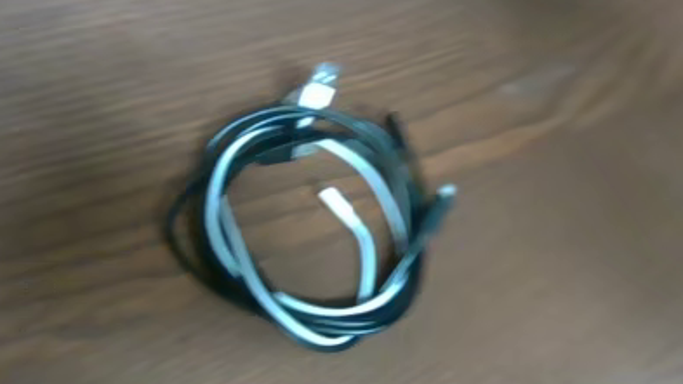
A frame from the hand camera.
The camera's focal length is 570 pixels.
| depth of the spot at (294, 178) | 31.7 centimeters |
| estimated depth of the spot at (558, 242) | 35.7 centimeters |
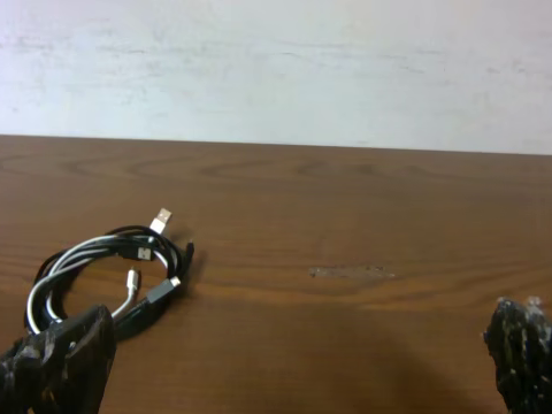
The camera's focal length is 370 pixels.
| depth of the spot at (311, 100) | 57.7 centimeters |
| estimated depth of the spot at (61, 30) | 55.2 centimeters |
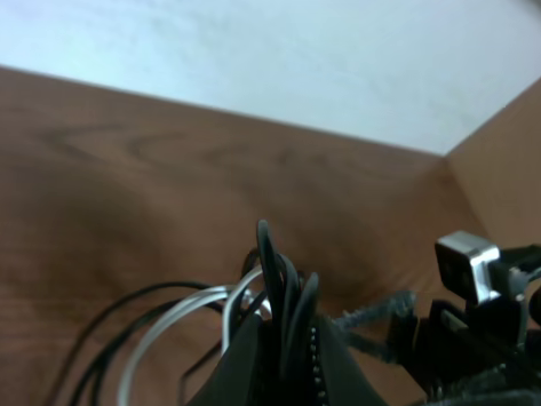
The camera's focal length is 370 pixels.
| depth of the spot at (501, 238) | 83.9 centimeters |
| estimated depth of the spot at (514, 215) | 81.9 centimeters |
